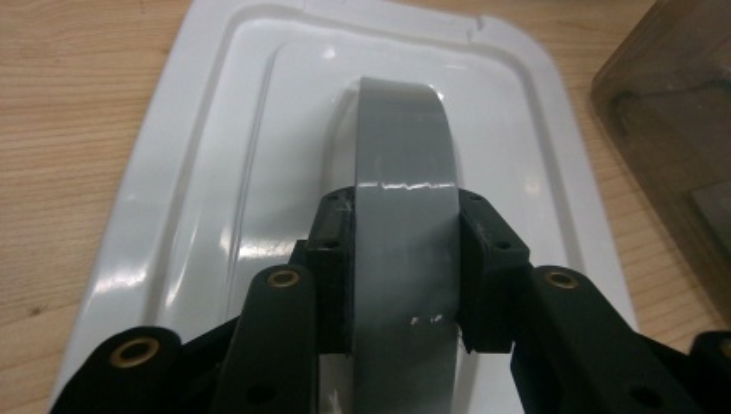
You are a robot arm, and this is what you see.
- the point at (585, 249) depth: 0.15 m
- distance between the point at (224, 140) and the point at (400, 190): 0.09 m
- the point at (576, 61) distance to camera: 0.20 m
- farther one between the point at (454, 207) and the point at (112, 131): the point at (112, 131)
